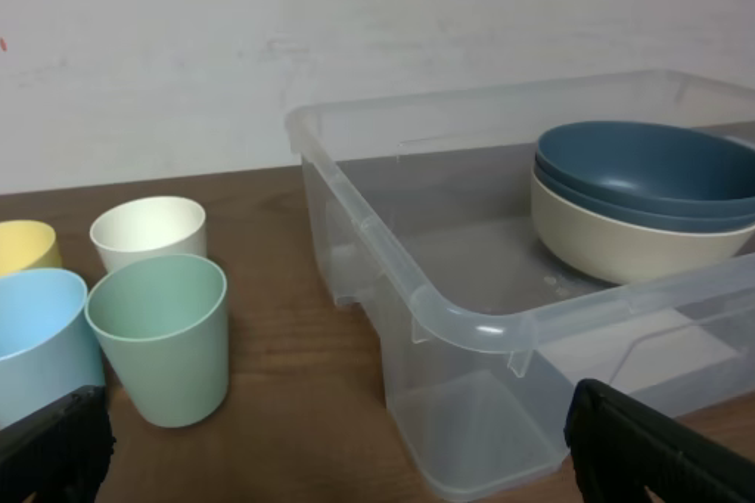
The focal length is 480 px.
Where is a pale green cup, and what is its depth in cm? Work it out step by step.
Pixel: (157, 310)
Edge pixels: (155, 259), (159, 425)
Span in pixels = √((159 - 155)² + (425 - 259)²) = 166 px
Actual span ≈ 10.0 cm
Depth = focal length · actual span / span in pixels = 480 · 10.0 / 166 = 28.9 cm
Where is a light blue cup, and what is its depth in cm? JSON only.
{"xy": [12, 360], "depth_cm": 23.1}
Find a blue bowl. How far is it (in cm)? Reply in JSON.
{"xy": [661, 170], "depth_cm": 41.8}
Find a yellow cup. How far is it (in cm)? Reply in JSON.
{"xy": [6, 247], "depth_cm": 33.6}
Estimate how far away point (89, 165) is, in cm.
57.8
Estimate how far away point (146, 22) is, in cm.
50.7
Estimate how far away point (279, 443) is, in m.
0.279
